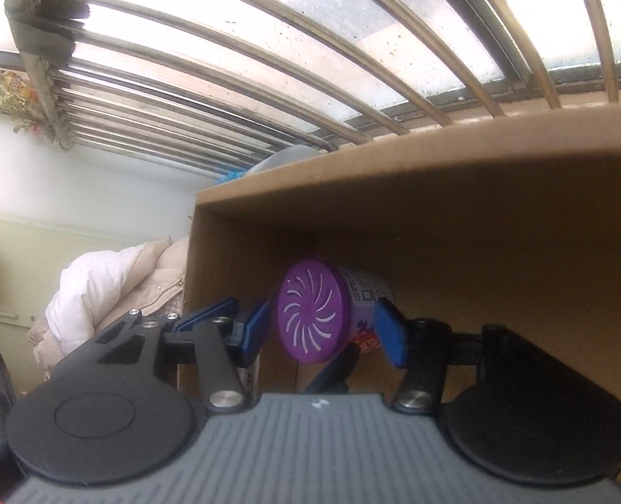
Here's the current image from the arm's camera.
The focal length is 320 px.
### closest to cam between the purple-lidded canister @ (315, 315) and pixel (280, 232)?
the purple-lidded canister @ (315, 315)

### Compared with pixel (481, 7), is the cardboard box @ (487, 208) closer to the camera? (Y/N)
Y

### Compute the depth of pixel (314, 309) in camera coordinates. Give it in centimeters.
20 cm

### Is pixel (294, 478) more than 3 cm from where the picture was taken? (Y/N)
Y

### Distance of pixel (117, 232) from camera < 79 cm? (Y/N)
N

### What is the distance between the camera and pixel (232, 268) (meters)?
0.25 m

